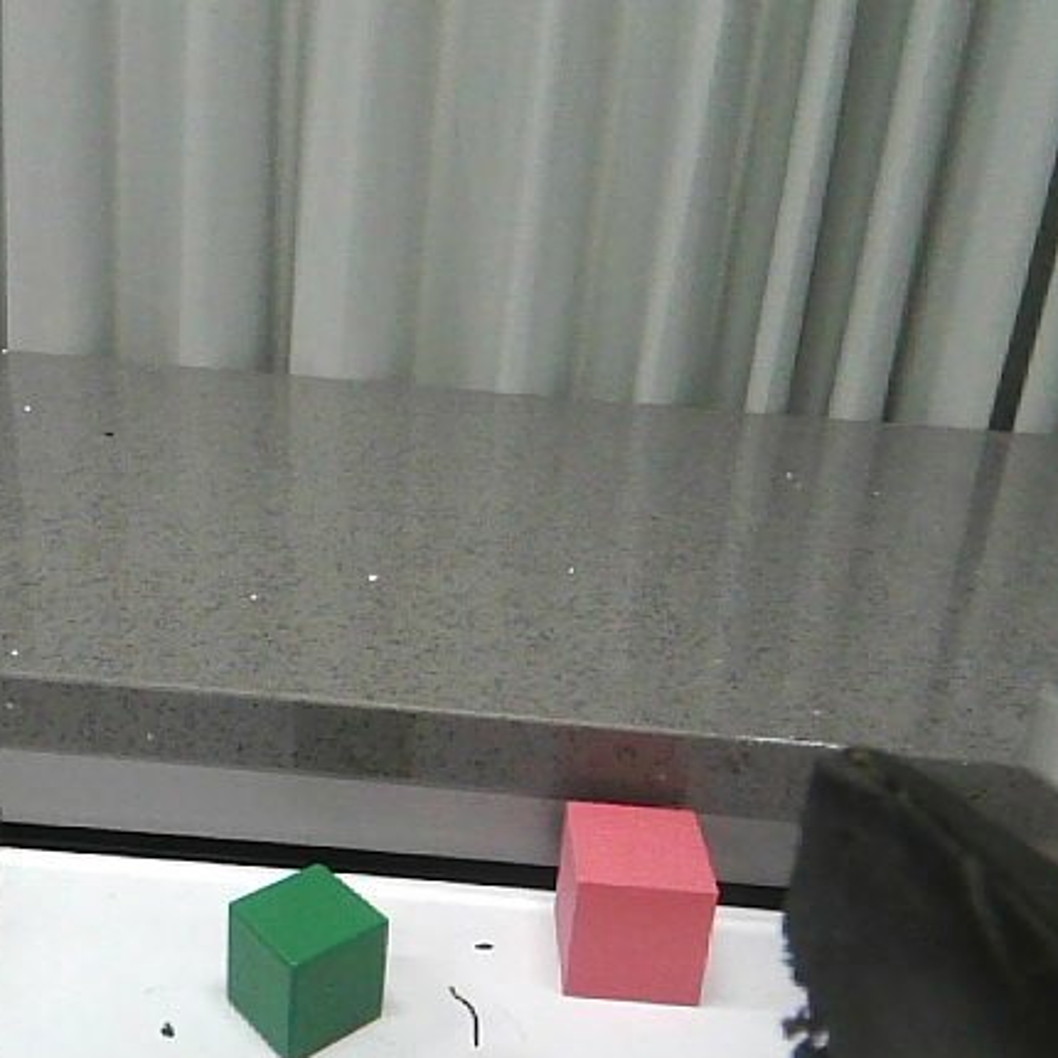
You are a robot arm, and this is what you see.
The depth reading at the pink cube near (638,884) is 507 millimeters.
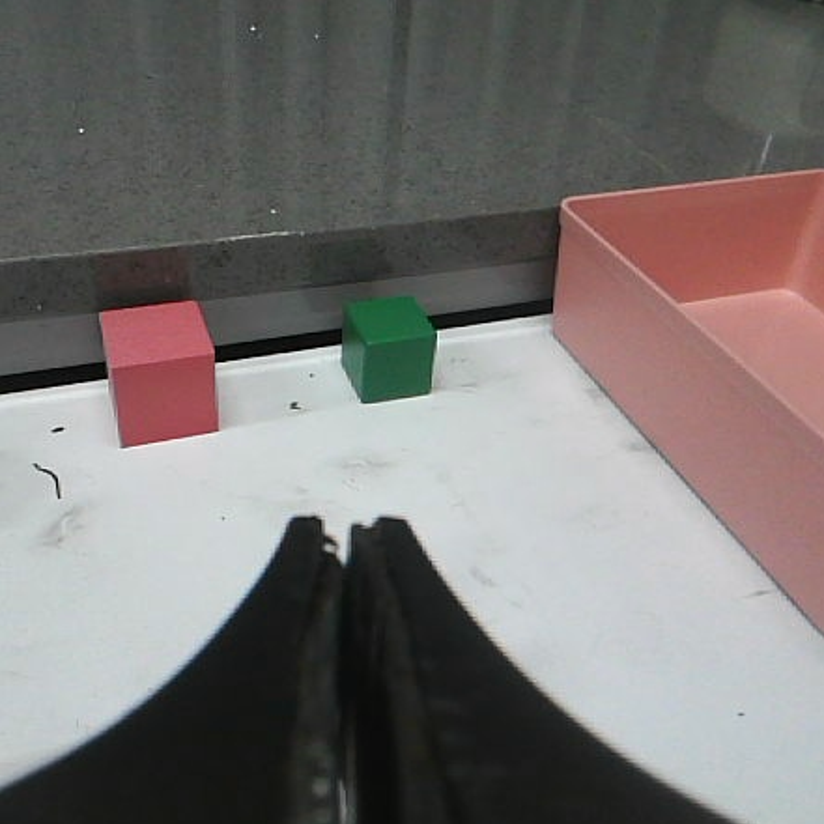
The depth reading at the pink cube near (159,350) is 532 millimeters.
